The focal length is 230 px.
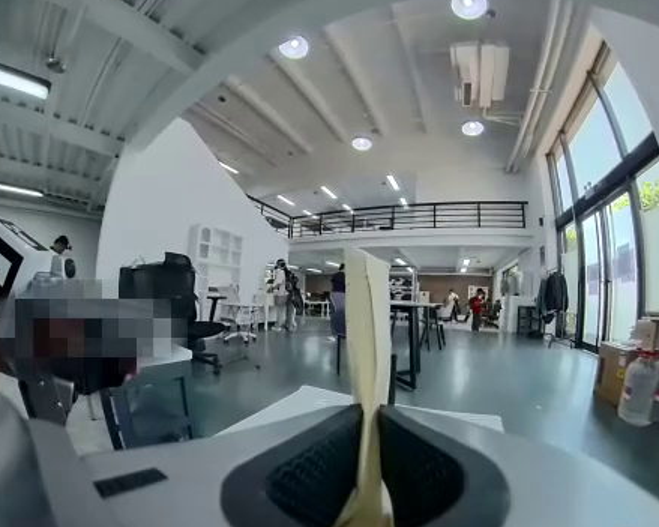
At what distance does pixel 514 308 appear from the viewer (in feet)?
14.13

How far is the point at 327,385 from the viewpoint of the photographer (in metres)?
1.80

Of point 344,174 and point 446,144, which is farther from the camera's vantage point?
point 344,174

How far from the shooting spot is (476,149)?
5354 mm

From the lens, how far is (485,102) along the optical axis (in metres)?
3.62

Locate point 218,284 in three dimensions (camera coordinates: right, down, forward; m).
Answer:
(-2.035, 0.341, 4.054)

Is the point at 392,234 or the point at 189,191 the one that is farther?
the point at 392,234

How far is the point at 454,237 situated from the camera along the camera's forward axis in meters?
5.35

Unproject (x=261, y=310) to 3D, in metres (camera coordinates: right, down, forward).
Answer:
(-1.473, 0.971, 4.827)

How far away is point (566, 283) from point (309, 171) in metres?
8.29

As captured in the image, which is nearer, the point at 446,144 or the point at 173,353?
the point at 173,353

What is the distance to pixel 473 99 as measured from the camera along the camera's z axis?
12.373 ft

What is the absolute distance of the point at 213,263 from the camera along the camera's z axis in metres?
3.98

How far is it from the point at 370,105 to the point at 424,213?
333.4 centimetres

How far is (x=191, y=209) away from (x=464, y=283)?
22.275 ft

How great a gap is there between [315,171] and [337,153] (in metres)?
0.98

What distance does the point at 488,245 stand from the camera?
15.919ft

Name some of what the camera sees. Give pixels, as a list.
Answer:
- board [368, 355]
